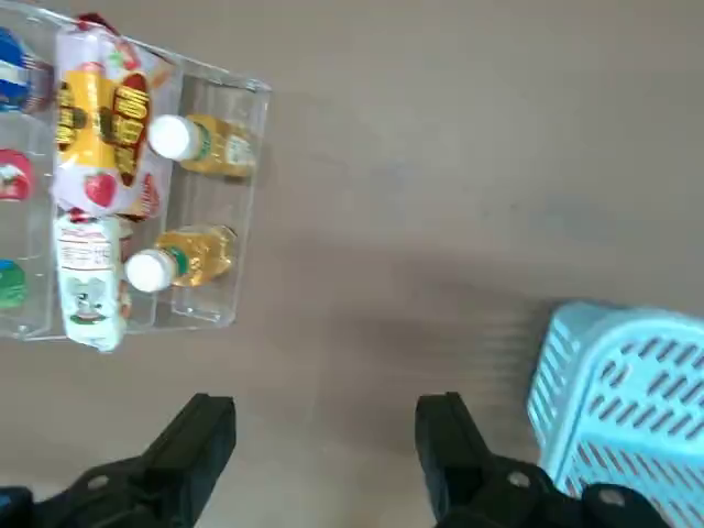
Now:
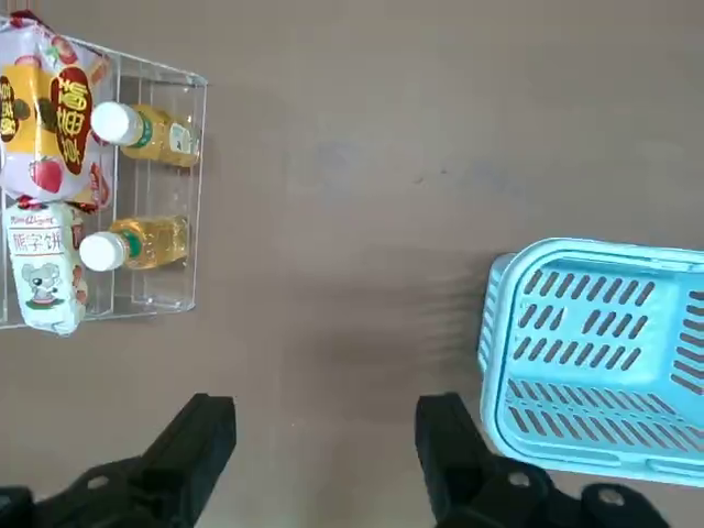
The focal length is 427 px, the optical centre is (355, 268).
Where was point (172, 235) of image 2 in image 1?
[219, 248]
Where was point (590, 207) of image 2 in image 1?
[675, 262]
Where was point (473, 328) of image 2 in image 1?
[525, 376]
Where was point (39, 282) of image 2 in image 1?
[84, 296]
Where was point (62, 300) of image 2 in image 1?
[105, 317]
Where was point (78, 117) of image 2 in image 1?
[136, 125]
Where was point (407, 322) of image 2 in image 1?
[455, 362]
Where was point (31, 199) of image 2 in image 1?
[82, 213]
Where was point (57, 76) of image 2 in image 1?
[119, 84]
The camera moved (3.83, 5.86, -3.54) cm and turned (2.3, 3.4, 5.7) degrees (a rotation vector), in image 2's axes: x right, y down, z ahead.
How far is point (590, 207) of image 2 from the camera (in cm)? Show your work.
Match in image 1: (675, 262)
Lens distortion: small
Without the rotation = (675, 262) rotated by (-2.3, -3.4, -5.7) degrees = (636, 250)
Shift in x = 636 − 590 = 46 px
Pixels from centre = 636 − 355 = 281 px
Depth = (focal length × move right − pixels from centre × move ahead) ÷ shift = (427 × 3.83 − 281 × (-3.54)) ÷ 46 = (1635.41 − (-994.74)) ÷ 46 = 2630.15 ÷ 46 = 57.2 cm
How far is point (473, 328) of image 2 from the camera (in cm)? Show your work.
Match in image 1: (525, 376)
Lens distortion: small
Without the rotation = (525, 376) rotated by (-2.3, -3.4, -5.7) degrees = (508, 376)
Shift in y = 376 − 328 = 48 px
Pixels from centre = 376 − 268 = 108 px
Depth = (focal length × move down − pixels from centre × move ahead) ÷ shift = (427 × 5.86 − 108 × (-3.54)) ÷ 48 = (2502.22 − (-382.32)) ÷ 48 = 2884.54 ÷ 48 = 60.1 cm
